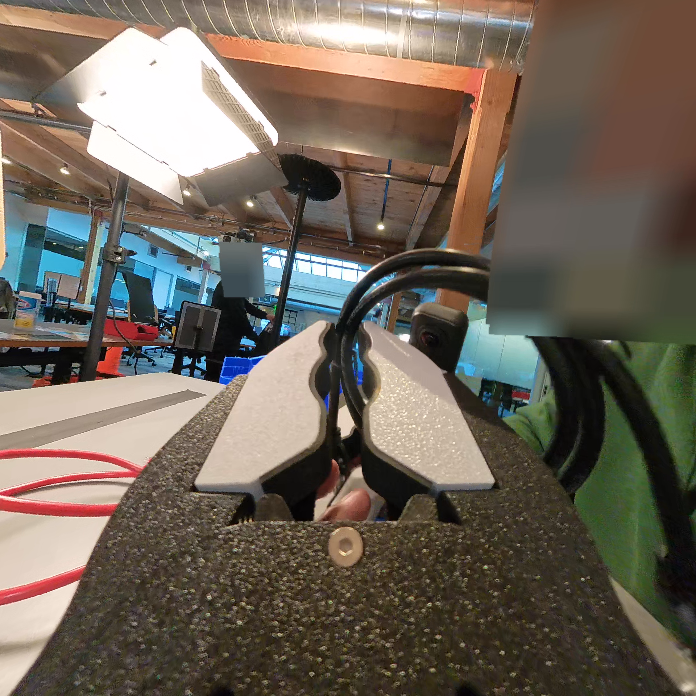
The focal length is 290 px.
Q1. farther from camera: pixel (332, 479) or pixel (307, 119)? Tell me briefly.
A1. Pixel (307, 119), by depth.

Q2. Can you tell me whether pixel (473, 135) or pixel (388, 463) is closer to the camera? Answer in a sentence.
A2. I'd say pixel (388, 463).

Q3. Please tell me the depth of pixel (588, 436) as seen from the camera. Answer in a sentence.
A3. The camera is 0.08 metres from pixel (588, 436).

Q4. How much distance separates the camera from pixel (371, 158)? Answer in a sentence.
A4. That's 3.74 metres.

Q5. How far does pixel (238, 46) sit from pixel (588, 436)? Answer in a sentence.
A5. It comes to 2.94 metres.

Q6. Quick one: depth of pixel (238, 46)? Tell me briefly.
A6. 1.99 metres, roughly.

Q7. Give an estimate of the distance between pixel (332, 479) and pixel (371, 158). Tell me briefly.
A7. About 4.37 metres.

